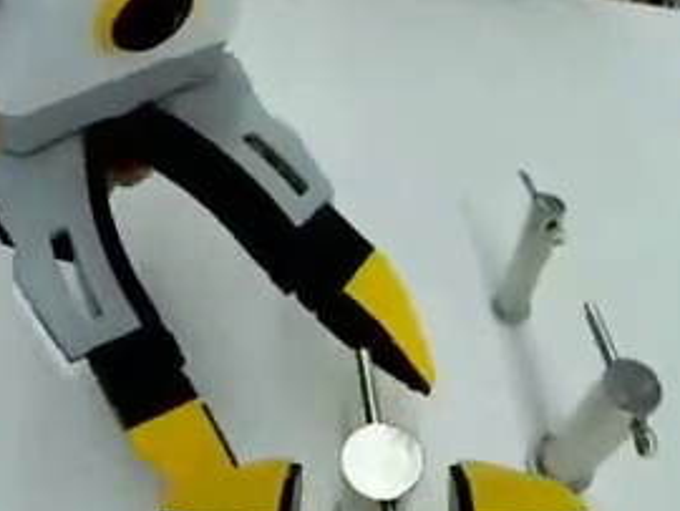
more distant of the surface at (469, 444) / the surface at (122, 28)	The surface at (469, 444)
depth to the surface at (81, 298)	126 mm
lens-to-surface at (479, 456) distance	182 mm
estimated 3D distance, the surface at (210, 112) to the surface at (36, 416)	142 mm
